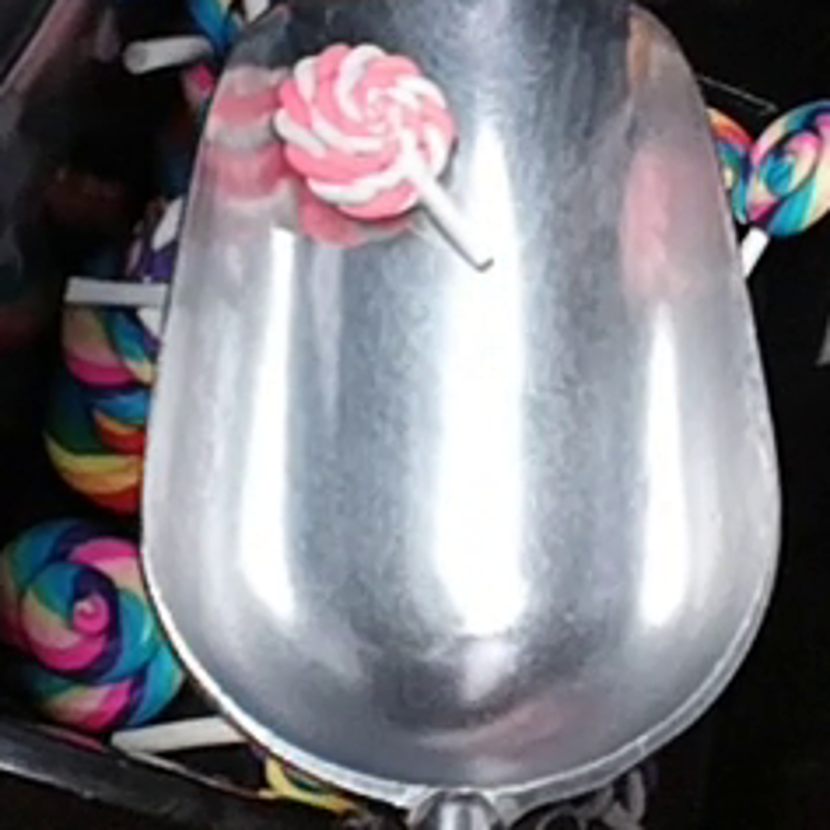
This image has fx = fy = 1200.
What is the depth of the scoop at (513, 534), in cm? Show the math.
Real span: about 5.3 cm
Opposite edges: (148, 534), (779, 534)
Span in the image = 779 - 148 = 631 px
Distance from the camera = focal length * real span / span in the image = 1200 * 5.3 / 631 = 10.1 cm
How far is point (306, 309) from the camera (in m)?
0.10
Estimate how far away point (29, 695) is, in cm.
12.7
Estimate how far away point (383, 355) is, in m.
0.10
